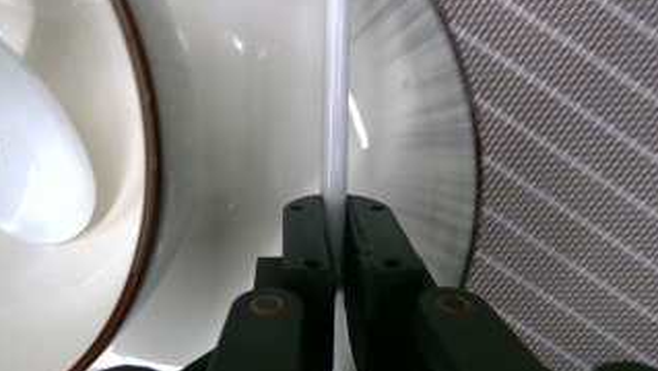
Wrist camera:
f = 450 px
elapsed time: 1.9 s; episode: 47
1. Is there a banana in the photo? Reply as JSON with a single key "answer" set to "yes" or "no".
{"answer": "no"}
2. In this picture, how far from the camera is the surface at (531, 324)?
From where the picture was taken, the surface at (531, 324) is about 14.9 cm away.
3. Depth check: which is nearer the camera, the white spoon located at (7, 143) or the surface at (615, 91)?
Checking the white spoon located at (7, 143) against the surface at (615, 91), the one with less depth is the white spoon located at (7, 143).
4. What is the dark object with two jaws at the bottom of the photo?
It is a black gripper.
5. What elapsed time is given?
1.9 s
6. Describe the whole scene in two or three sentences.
A black gripper holds a thin white rod above a pale dish with a dark rim. To the left is a cream bowl with a brown rim and a smooth white spoon-like piece in it. The surface on the right is covered in a grey-brown woven material with lighter stripes.
